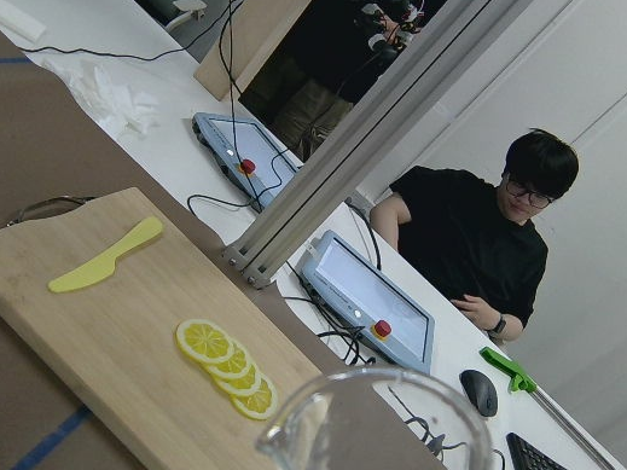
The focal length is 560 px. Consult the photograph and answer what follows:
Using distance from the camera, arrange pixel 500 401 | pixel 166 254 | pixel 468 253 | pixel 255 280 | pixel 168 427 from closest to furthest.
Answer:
pixel 168 427 → pixel 166 254 → pixel 255 280 → pixel 500 401 → pixel 468 253

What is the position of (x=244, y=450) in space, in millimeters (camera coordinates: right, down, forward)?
(-61, 191, 503)

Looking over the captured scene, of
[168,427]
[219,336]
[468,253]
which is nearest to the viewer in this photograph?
[168,427]

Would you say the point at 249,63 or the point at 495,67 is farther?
the point at 495,67

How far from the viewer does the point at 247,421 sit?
52.8cm

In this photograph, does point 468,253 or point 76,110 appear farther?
point 468,253

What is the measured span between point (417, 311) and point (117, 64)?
78.7cm

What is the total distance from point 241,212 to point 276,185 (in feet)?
0.388

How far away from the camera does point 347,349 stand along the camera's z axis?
3.041 feet

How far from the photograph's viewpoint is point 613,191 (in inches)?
91.75

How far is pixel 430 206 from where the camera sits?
174.2cm

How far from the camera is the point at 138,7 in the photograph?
4.600ft

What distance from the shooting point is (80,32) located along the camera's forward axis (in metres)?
1.112

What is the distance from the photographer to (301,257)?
41.59 inches

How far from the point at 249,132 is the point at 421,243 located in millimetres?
735

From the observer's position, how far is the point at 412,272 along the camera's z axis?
4.485 feet

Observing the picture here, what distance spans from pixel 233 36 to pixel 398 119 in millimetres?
809

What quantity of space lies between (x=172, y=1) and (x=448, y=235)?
1470mm

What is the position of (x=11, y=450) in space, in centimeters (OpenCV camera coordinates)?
(-20.9, 14.9, 39.6)

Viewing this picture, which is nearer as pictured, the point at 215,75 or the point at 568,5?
the point at 215,75

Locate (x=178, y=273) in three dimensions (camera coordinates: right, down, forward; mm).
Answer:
(-146, 42, 609)

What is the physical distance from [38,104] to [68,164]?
0.103 metres

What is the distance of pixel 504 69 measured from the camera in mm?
2301
